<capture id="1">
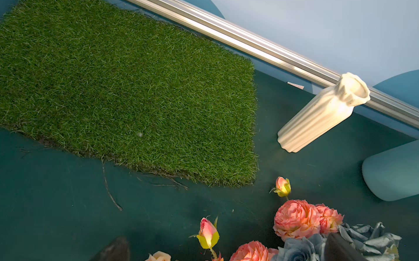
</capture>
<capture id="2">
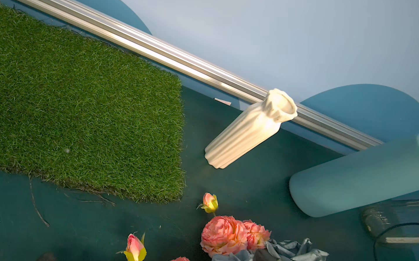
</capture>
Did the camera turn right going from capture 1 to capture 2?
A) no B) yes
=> B
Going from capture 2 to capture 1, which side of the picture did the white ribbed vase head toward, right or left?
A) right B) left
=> A
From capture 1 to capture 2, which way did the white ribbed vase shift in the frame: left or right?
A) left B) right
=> A
